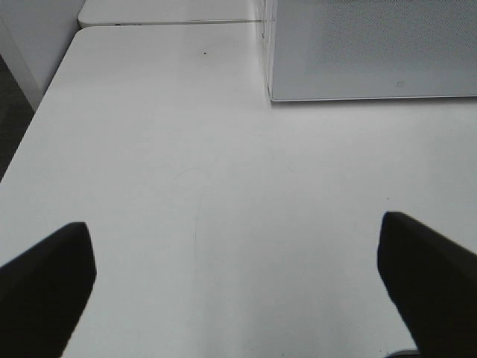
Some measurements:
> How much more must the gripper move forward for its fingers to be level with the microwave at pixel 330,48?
0.372 m
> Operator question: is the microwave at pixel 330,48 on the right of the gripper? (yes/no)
Yes
